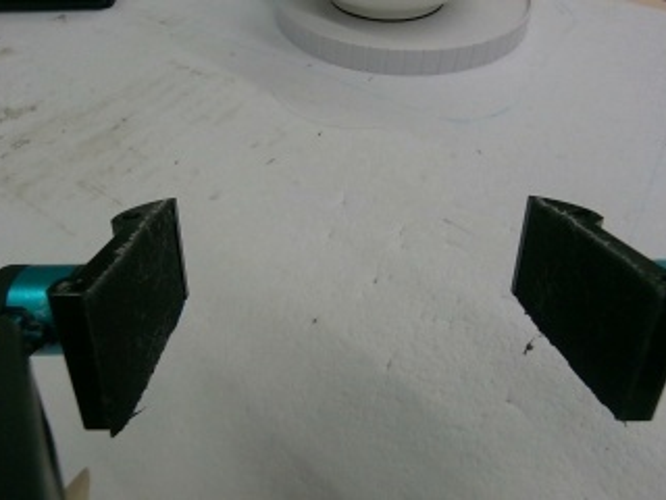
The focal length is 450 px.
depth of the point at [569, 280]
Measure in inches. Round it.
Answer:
Roughly 4in
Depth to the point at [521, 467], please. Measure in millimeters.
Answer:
Roughly 128mm
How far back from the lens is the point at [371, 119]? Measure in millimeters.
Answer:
Roughly 231mm
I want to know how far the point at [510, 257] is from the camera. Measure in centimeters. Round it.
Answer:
Roughly 18cm
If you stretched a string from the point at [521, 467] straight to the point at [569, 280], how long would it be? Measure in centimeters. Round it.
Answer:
Roughly 7cm
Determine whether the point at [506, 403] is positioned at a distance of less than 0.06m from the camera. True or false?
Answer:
False
